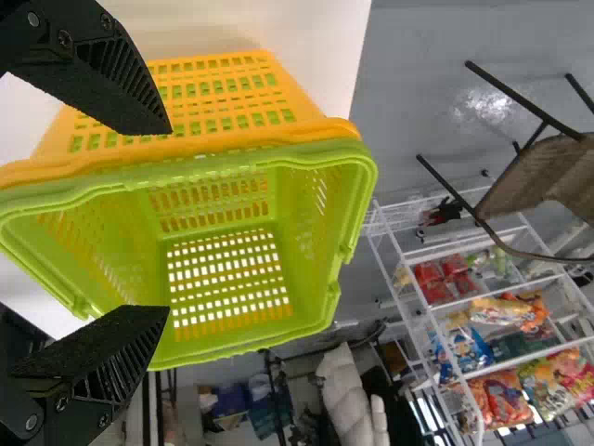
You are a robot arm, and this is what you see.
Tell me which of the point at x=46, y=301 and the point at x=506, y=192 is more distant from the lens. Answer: the point at x=506, y=192
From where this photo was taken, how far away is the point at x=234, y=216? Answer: around 0.58 metres
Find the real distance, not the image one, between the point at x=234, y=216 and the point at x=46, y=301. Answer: around 0.41 metres
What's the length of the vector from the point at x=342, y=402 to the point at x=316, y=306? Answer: around 2.99 metres
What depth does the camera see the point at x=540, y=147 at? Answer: around 1.21 metres
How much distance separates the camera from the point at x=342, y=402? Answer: around 3.10 metres
